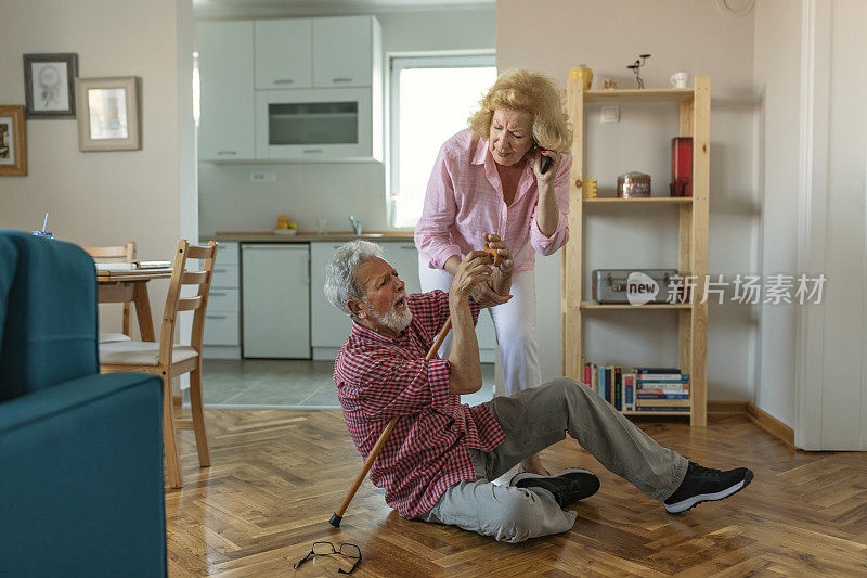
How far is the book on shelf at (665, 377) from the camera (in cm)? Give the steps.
Opposite edges: (636, 377), (689, 377)
Actual size ≈ 25.7 cm
Size in the image = 689 − 636 = 53 px
Focal length ≈ 750 px
Depth = focal length × actual size ÷ size in the image = 750 × 25.7 ÷ 53 = 363.7 cm
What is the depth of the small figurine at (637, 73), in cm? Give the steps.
Opposite edges: (646, 53), (638, 88)
Actual size ≈ 18.2 cm
Size in the image = √((646 − 638)² + (88 − 53)²) = 36 px
Depth = focal length × actual size ÷ size in the image = 750 × 18.2 ÷ 36 = 379.2 cm
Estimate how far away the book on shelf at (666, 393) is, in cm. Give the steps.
Opposite edges: (637, 393), (689, 394)
Actual size ≈ 25.2 cm
Size in the image = √((689 − 637)² + (394 − 393)²) = 52 px
Depth = focal length × actual size ÷ size in the image = 750 × 25.2 ÷ 52 = 363.5 cm
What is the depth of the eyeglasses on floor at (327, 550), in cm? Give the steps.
Opposite edges: (301, 557), (361, 563)
Actual size ≈ 16.3 cm
Size in the image = √((361 − 301)² + (563 − 557)²) = 60 px
Depth = focal length × actual size ÷ size in the image = 750 × 16.3 ÷ 60 = 203.8 cm
